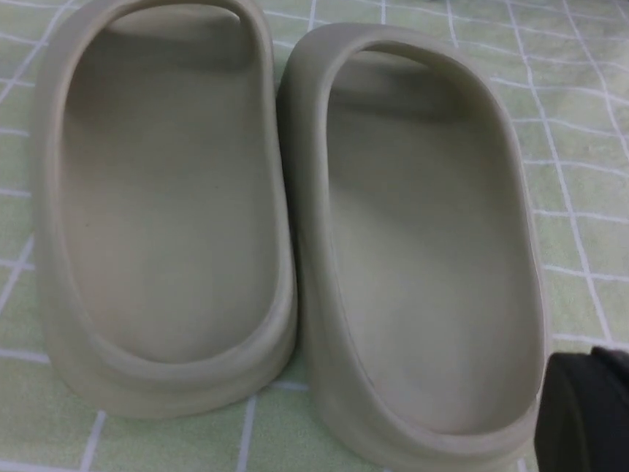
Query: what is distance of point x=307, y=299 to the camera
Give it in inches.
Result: 9.3 in
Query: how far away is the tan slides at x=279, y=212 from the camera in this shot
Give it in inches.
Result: 9.6 in
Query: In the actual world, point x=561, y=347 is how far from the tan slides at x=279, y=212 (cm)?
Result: 12.8 cm
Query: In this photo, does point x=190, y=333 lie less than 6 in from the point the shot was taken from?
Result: No
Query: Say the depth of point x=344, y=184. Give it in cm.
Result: 28.4 cm
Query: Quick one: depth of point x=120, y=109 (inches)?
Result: 11.7 in
